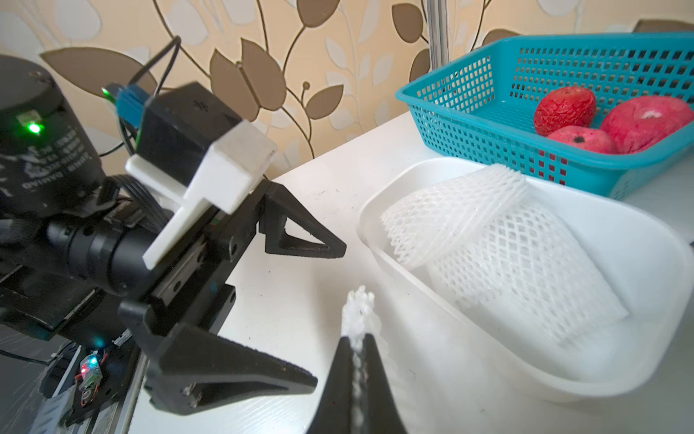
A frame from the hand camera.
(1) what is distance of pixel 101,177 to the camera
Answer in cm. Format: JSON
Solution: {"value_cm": 16.1}
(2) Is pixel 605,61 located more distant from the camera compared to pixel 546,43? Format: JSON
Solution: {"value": false}
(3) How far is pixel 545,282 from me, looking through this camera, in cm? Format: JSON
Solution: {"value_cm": 20.1}
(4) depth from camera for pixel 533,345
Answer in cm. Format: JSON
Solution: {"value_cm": 19.2}
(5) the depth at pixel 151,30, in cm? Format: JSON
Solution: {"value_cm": 44.4}
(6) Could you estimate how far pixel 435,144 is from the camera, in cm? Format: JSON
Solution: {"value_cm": 42.6}
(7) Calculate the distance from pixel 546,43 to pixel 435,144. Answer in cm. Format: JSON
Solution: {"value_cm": 23.0}
